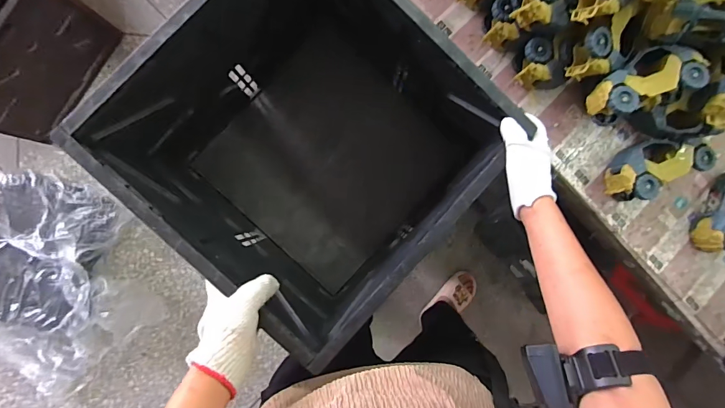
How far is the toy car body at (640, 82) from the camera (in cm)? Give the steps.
Endpoints: (584, 104), (708, 60)
Actual span ≈ 18.4 cm
Apparent span = √((708 - 584)² + (104 - 60)²) = 132 px
Focal length ≈ 380 px
Depth = focal length · actual span / apparent span = 380 · 18.4 / 132 = 53.0 cm
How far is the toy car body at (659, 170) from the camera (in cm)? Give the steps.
Endpoints: (604, 191), (703, 141)
Actual span ≈ 17.0 cm
Apparent span = √((703 - 604)² + (191 - 141)²) = 111 px
Depth = focal length · actual span / apparent span = 380 · 17.0 / 111 = 58.2 cm
